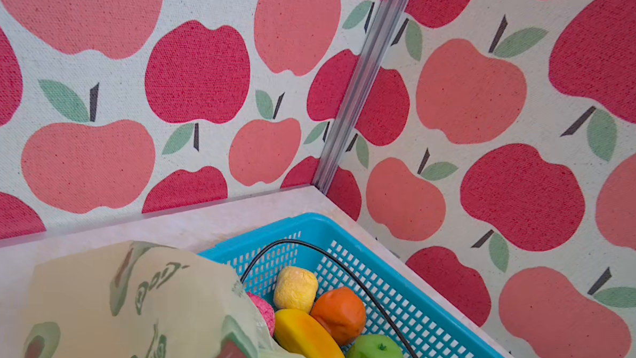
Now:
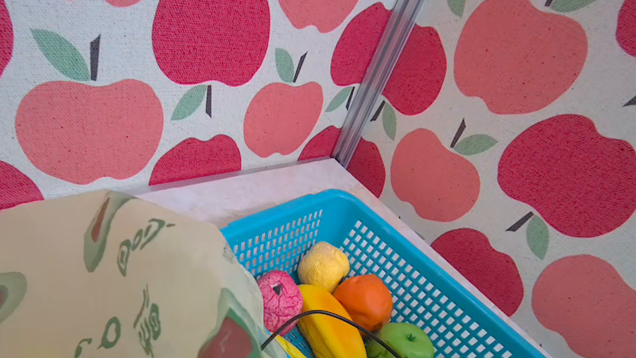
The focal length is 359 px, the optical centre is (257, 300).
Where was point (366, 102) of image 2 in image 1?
[341, 134]
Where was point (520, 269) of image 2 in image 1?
[486, 282]
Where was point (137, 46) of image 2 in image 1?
[131, 91]
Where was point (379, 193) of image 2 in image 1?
[356, 217]
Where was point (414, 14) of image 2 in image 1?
[379, 59]
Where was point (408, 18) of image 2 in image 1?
[374, 62]
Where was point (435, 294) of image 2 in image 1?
[404, 304]
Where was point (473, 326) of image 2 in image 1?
[439, 332]
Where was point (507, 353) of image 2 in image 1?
[470, 355]
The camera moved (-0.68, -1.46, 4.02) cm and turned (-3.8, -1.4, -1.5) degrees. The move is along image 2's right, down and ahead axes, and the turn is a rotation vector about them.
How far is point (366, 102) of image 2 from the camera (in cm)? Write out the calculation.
Same point in image 1: (341, 134)
Lens distortion: small, but non-square pixels can throw off triangulation
Depth ≈ 73.2 cm
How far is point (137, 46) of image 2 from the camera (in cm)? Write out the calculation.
Same point in image 1: (131, 91)
Lens distortion: small, but non-square pixels can throw off triangulation
Depth ≈ 43.7 cm
